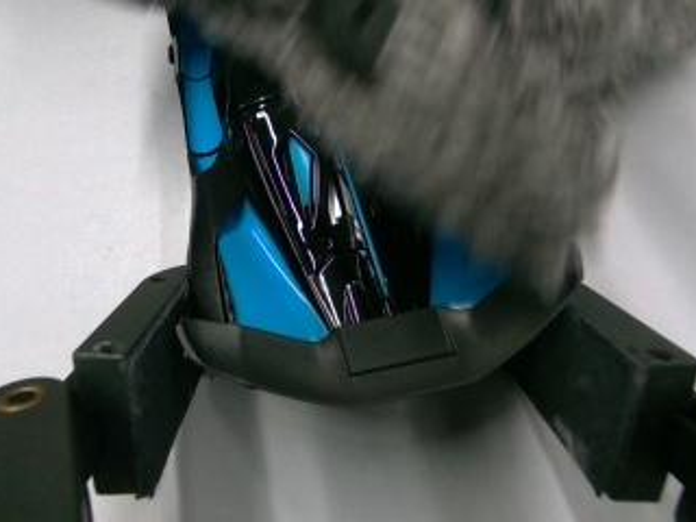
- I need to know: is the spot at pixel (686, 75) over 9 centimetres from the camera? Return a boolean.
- True
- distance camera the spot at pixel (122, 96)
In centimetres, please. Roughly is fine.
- 14 centimetres.
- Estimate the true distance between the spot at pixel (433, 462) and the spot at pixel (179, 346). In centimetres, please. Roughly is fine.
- 6 centimetres.
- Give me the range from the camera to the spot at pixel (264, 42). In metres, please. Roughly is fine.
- 0.07 metres.
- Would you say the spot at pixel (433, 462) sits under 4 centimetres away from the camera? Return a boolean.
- False
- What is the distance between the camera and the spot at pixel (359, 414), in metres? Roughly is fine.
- 0.10 metres.
